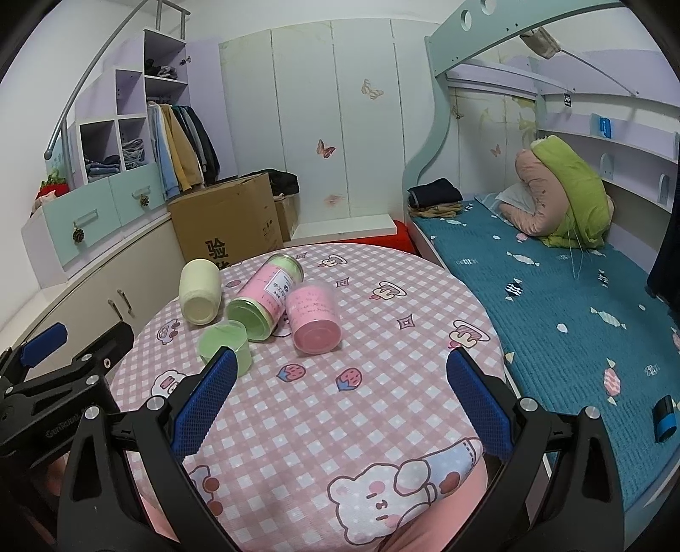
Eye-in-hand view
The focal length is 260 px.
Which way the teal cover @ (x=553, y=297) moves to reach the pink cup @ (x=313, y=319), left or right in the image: left.
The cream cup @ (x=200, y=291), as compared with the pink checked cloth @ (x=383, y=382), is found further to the left in the image.
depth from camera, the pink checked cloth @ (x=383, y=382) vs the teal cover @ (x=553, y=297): closer
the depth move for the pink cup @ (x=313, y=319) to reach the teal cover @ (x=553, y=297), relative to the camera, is farther
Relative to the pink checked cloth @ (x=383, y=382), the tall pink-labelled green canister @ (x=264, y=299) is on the left in the image.
